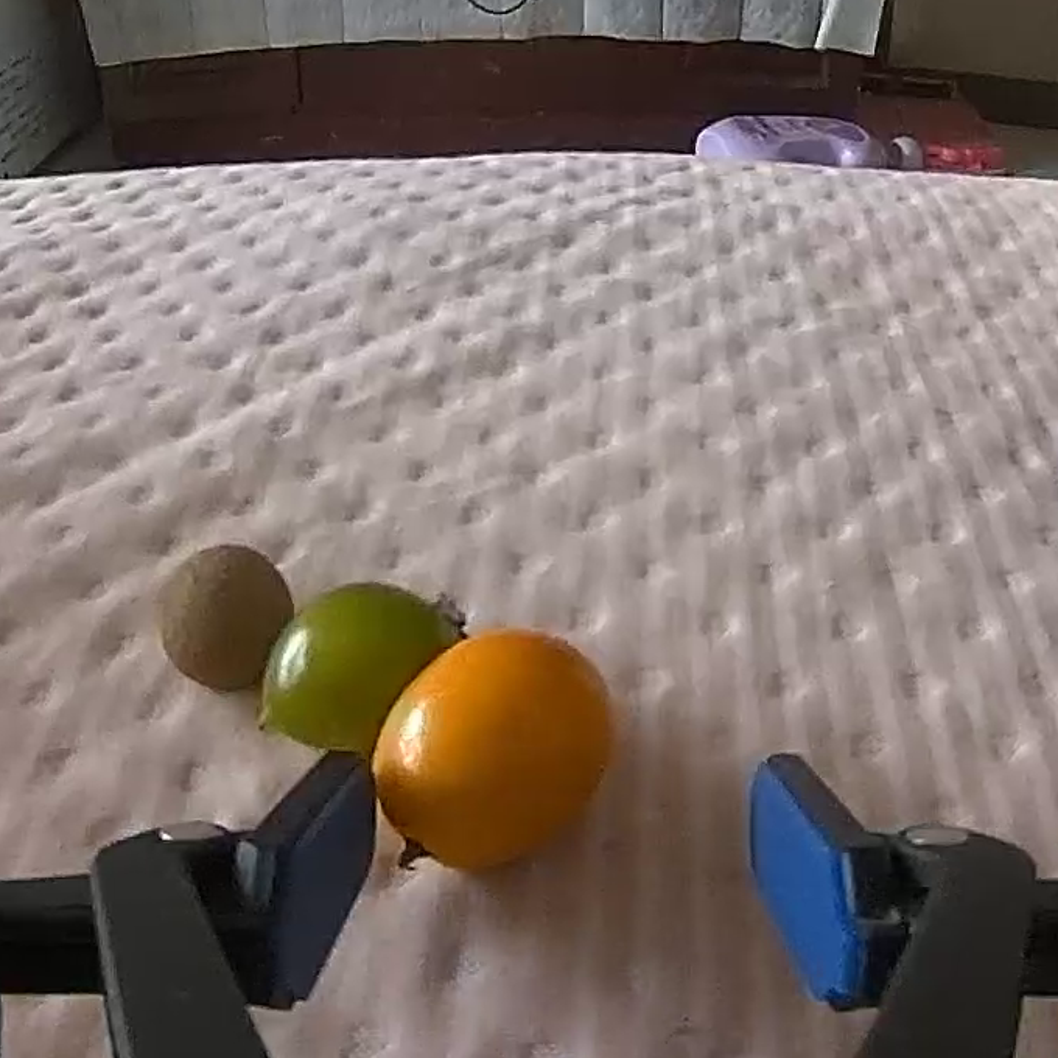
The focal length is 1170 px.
Would a gripper entering from the right border of the photo reach the green fruit at pixel (355, 646) sooner than one entering from the left border?
no
To set a cup down right next to the green fruit at pixel (355, 646), which side of the image should it go on, right or left?
left
If the orange at pixel (493, 744) started tipping sideways toward the brown fruit at pixel (226, 604), which side of the orange at pixel (493, 744), left or right as the camera sees it, would need a brace?
left
To protect a centred gripper from the brown fruit at pixel (226, 604), on which side should a bumper pad go, left or right?
left
